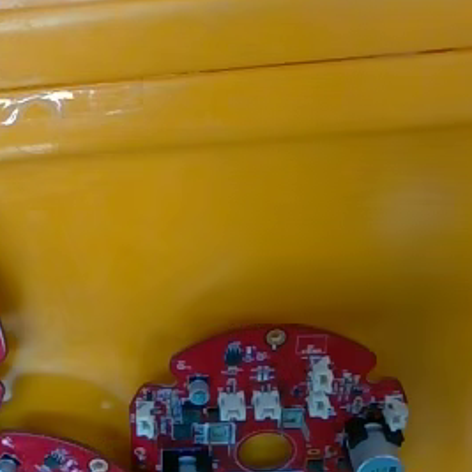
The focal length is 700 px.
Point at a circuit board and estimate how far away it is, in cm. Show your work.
Pixel: (213, 400)
Endpoints: (131, 424), (405, 424)
Size in the image = 405 - 131 = 274 px
Actual size ≈ 9.0 cm
Depth = focal length · actual size / size in the image = 700 · 9.0 / 274 = 23.0 cm
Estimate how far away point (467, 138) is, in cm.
21.3
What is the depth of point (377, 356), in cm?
23.7
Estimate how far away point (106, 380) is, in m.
0.237
